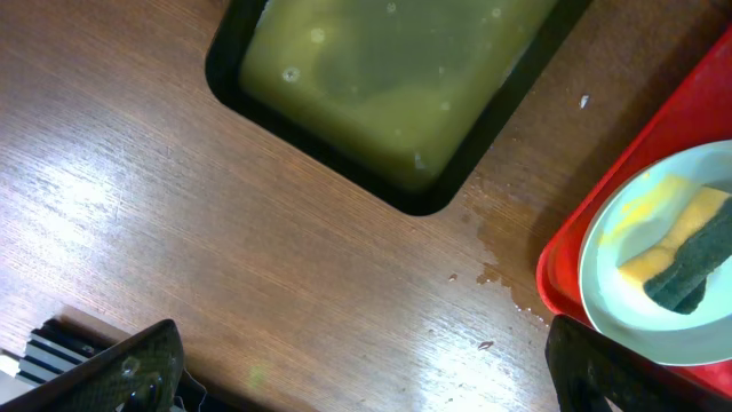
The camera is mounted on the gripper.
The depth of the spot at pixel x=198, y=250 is 12.6 inches.
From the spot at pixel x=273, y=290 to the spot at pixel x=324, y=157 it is 5.2 inches.
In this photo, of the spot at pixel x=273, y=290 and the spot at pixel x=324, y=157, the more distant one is the spot at pixel x=273, y=290.
